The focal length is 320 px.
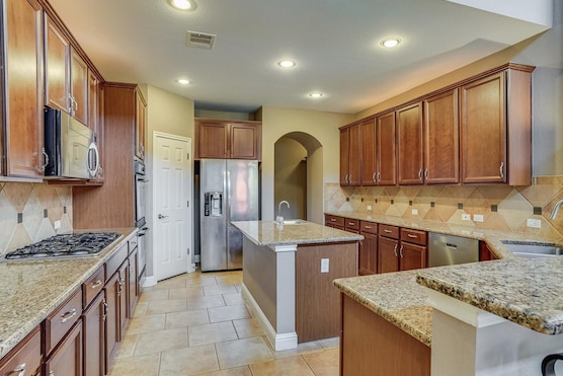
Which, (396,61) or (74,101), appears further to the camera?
(396,61)

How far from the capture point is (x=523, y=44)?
9.86 ft

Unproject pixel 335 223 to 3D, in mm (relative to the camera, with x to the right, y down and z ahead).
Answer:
(923, 601, 5381)

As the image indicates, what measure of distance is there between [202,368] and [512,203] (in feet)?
10.6

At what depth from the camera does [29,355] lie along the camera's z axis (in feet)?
3.66

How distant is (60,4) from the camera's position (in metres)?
2.51

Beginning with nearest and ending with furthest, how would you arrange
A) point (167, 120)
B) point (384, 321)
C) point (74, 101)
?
point (384, 321)
point (74, 101)
point (167, 120)

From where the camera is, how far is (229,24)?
2.79 meters

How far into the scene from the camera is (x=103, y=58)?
139 inches

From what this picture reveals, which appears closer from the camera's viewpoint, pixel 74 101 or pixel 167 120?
pixel 74 101

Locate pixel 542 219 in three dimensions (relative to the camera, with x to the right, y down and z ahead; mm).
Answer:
(2410, 291, 2837)

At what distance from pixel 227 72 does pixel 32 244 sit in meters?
2.64

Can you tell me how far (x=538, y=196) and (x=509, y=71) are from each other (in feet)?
3.88

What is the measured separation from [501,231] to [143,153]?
13.7ft

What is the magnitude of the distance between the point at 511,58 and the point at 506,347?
135 inches

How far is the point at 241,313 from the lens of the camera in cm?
337

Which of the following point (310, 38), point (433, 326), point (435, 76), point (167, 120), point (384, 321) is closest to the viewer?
point (433, 326)

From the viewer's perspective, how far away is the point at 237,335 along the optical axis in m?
2.87

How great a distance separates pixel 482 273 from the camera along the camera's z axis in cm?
78

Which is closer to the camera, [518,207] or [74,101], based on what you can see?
[74,101]

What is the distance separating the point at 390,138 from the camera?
4468 mm

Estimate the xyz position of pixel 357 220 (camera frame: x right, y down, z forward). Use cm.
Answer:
(114, 48, 471)

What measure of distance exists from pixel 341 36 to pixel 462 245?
2.29m
